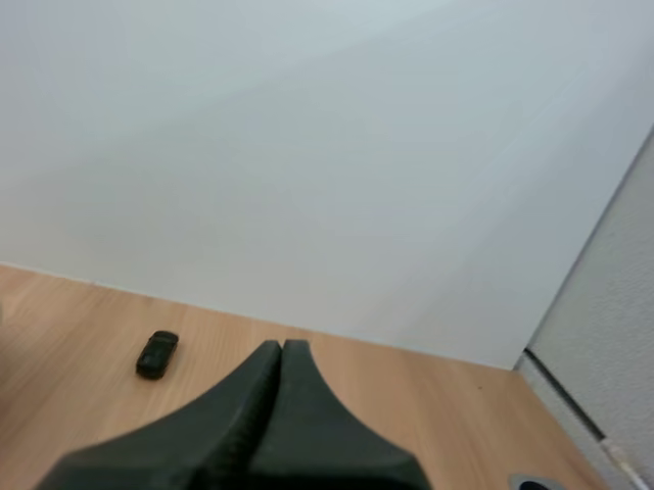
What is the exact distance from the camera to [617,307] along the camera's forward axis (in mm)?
480

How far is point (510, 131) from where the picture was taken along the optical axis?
46.6 centimetres

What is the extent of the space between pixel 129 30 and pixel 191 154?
13.1 cm

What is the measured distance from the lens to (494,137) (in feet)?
1.533

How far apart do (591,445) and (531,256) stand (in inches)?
9.43

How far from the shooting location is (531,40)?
429mm

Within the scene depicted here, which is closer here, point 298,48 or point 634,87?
point 298,48

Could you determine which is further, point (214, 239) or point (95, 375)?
point (214, 239)

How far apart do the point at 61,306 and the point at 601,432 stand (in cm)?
64.6

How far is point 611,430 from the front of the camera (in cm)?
46.0

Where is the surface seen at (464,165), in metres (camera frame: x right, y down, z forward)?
(0.163, -0.101, 0.477)

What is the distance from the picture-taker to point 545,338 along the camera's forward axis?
0.574 metres

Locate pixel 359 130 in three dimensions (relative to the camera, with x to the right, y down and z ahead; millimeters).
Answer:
(34, -135, 448)

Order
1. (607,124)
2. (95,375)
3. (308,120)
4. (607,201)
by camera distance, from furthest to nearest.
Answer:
(607,201)
(607,124)
(308,120)
(95,375)

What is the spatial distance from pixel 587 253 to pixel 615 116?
17.7 centimetres

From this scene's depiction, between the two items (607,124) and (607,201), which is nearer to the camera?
(607,124)

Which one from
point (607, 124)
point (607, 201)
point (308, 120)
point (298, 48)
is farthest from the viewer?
point (607, 201)

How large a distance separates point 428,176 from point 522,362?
1.116 ft

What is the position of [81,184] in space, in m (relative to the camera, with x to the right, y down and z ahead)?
(-0.282, -0.074, 0.445)

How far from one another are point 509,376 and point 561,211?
255 millimetres

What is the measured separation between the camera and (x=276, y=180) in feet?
1.516

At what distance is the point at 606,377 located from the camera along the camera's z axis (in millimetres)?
478

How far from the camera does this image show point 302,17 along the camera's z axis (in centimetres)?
39.8
